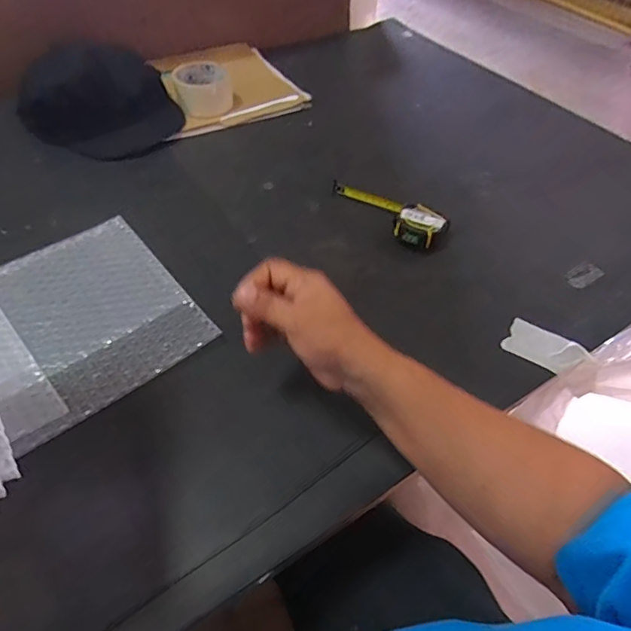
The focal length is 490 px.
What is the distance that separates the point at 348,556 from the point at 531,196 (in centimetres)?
61.5

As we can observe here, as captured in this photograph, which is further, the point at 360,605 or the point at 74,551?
the point at 360,605

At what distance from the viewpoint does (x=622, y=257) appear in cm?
84.2

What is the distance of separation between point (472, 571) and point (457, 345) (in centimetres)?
24.3

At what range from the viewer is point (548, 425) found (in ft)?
1.74

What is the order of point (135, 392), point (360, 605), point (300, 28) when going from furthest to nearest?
point (300, 28) → point (360, 605) → point (135, 392)

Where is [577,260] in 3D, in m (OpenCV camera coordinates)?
(0.469, -0.099, 0.882)

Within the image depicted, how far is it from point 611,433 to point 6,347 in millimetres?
805

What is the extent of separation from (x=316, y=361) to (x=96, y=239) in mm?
363

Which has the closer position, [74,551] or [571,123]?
[74,551]

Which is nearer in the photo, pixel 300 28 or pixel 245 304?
pixel 245 304

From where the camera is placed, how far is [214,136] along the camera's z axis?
25.24 inches

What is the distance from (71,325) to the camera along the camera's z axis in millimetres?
494

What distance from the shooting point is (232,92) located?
0.79 metres

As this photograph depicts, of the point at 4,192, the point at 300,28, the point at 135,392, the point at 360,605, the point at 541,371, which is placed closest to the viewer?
the point at 135,392

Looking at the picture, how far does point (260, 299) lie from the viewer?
35.4 centimetres

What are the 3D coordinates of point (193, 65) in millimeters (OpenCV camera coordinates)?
(-190, -388, 768)

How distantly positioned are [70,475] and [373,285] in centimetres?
34.5

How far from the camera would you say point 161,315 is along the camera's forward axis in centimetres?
50.3

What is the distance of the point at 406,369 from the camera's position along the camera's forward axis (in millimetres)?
341

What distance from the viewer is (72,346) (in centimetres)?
47.8

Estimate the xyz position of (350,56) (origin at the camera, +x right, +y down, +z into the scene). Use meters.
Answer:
(0.071, -0.529, 1.007)

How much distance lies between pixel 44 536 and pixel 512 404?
44.5cm
